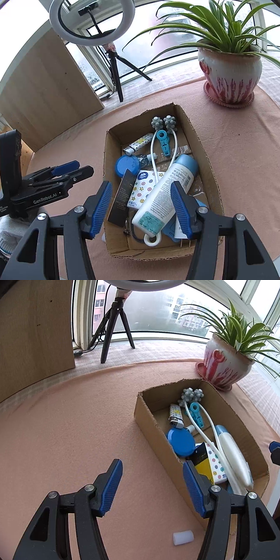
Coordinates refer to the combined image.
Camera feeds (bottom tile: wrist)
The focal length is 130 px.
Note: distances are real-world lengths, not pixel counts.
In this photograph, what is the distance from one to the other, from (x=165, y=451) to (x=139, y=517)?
0.11 metres

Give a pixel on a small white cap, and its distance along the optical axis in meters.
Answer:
[183,538], 0.128 meters

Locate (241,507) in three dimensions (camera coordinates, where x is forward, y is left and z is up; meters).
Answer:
(0.050, -0.061, -0.054)

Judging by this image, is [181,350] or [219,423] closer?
[219,423]

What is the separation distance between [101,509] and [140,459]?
150mm

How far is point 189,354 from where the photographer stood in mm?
480

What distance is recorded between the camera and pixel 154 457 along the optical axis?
0.698 ft

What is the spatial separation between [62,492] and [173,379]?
0.36 meters

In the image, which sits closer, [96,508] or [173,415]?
[96,508]

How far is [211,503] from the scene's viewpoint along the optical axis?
0.191ft

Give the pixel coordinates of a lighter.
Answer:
(176, 415)

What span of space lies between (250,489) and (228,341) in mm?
364

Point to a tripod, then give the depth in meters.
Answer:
[111, 322], 0.281 meters

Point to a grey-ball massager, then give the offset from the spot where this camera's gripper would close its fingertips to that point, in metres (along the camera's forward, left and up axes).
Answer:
[191,395], offset (0.114, -0.088, 0.090)

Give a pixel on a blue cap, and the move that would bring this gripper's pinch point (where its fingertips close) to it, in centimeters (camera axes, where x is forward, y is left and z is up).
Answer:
[221, 429], offset (9.2, -14.4, 2.4)

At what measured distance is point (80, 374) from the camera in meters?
0.31

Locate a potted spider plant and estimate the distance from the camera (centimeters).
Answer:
[227,364], 27.4 centimeters

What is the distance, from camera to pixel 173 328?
528 mm

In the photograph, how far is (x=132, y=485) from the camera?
0.18 meters

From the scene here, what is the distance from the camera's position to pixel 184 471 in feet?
0.33

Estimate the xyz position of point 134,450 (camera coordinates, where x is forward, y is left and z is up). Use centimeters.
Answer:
(21.5, 1.0, -5.0)

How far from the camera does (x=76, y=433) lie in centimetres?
21.6

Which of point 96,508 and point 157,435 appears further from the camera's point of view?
point 157,435
